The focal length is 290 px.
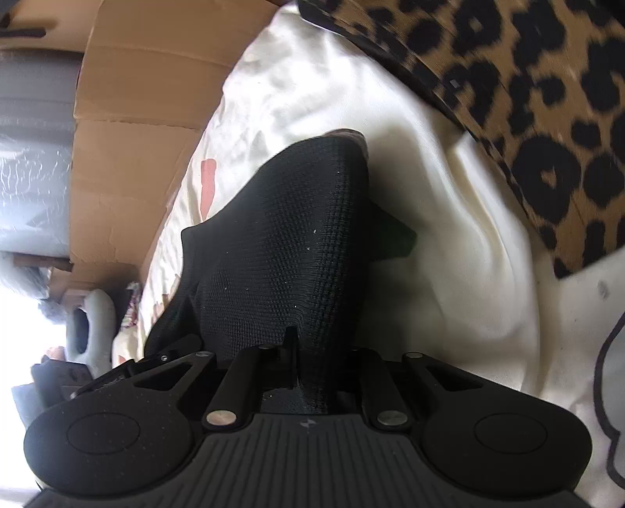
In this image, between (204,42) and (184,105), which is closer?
(204,42)

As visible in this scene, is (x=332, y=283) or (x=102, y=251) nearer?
(x=332, y=283)

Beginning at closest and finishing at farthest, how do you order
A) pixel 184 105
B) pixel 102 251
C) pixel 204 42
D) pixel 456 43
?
pixel 456 43 < pixel 204 42 < pixel 184 105 < pixel 102 251

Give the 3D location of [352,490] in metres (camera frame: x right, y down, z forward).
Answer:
(0.007, 0.037, 0.037)

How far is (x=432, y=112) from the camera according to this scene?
11.1 centimetres

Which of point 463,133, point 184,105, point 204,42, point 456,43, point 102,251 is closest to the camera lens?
point 456,43

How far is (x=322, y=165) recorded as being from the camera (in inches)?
4.15

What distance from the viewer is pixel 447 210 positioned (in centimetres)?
11.0

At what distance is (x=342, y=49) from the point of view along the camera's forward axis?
149 millimetres

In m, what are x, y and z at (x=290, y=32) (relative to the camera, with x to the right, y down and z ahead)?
(-0.018, -0.208, 0.198)

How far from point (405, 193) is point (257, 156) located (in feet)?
0.495

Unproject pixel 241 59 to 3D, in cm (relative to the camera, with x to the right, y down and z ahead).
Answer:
(-7.5, -22.5, 25.3)

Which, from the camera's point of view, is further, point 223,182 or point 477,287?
point 223,182

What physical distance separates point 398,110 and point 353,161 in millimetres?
54

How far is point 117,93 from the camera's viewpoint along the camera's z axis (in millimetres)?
258

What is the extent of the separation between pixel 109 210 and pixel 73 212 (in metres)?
0.088

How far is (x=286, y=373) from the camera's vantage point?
87 millimetres

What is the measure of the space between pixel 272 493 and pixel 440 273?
4.04 inches

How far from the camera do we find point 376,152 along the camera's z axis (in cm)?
13.9

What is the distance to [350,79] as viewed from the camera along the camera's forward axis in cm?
14.7

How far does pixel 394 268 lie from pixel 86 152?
1.570ft

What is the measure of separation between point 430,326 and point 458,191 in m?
0.057

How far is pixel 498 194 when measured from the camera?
9.2 cm
